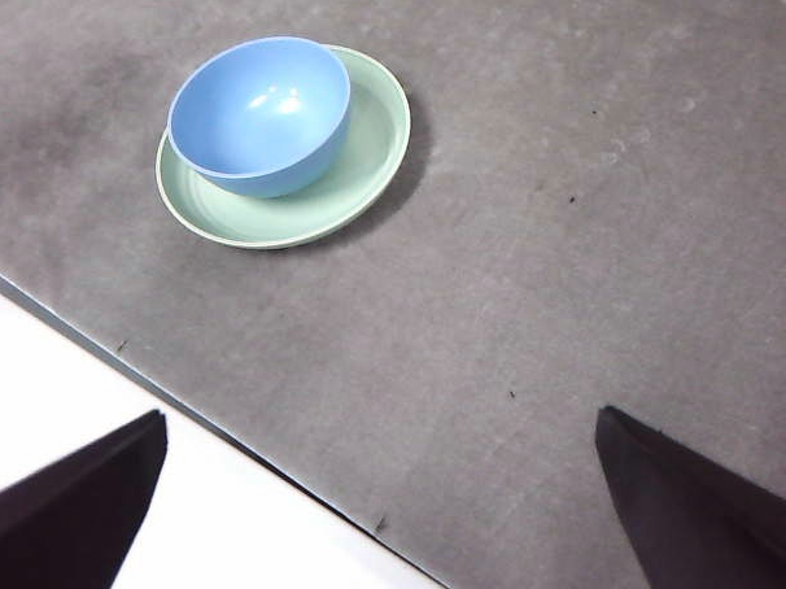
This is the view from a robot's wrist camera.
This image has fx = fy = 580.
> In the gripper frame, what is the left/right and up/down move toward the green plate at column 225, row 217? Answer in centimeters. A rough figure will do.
Move the gripper 12 centimeters to the left and 4 centimeters down.
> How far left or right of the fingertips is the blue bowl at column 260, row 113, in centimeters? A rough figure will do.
Around 10 centimeters to the left.
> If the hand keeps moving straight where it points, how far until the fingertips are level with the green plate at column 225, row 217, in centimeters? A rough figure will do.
The green plate at column 225, row 217: 33 centimeters.
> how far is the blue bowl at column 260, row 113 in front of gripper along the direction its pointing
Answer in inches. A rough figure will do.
It's 15 inches.
